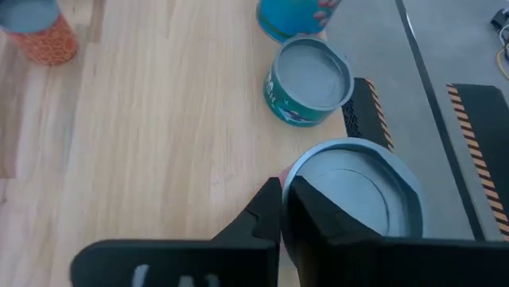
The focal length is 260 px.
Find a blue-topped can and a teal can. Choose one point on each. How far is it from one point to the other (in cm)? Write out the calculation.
Blue-topped can: at (290, 18), depth ≈ 21.0 cm
Teal can: at (308, 84), depth ≈ 19.1 cm
Difference in the image plane ≈ 5.9 cm
Depth difference = 21.0 − 19.1 = 1.9 cm
Straight-line distance = √(difference in the image plane² + depth difference²) = √(5.9² + 1.9²) = 6.2 cm
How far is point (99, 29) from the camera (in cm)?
35.4
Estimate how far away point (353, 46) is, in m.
1.58
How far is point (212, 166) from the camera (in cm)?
18.3
